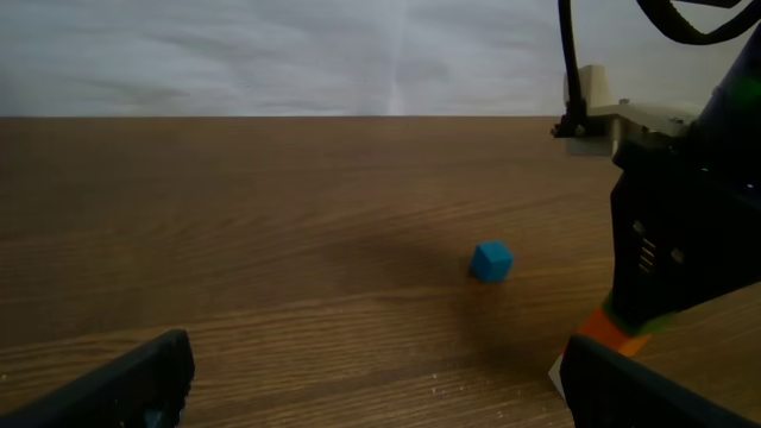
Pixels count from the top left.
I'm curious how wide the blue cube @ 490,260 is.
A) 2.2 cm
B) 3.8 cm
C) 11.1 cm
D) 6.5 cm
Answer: B)
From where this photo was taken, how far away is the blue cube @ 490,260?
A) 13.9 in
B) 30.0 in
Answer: A)
